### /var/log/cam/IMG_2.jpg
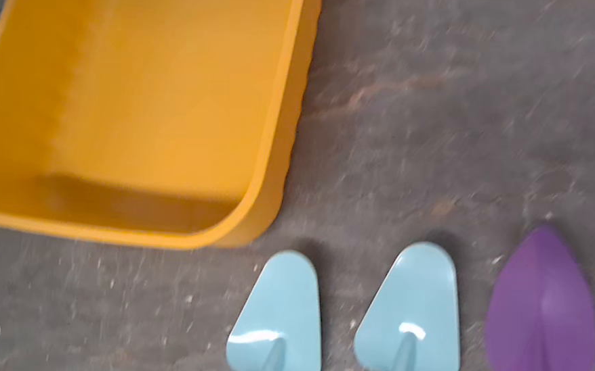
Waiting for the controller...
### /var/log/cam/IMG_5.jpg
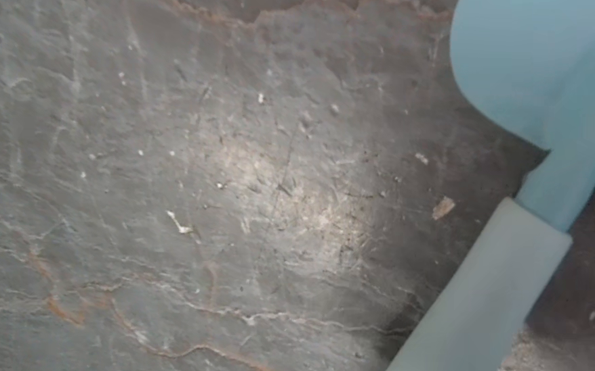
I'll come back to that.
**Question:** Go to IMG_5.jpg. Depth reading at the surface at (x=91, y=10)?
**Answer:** around 134 mm

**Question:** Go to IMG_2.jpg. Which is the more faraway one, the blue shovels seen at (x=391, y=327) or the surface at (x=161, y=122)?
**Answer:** the surface at (x=161, y=122)

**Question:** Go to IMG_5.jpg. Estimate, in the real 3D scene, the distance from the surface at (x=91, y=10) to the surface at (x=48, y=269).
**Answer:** around 78 mm

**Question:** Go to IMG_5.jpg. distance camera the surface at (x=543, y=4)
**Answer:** around 90 mm

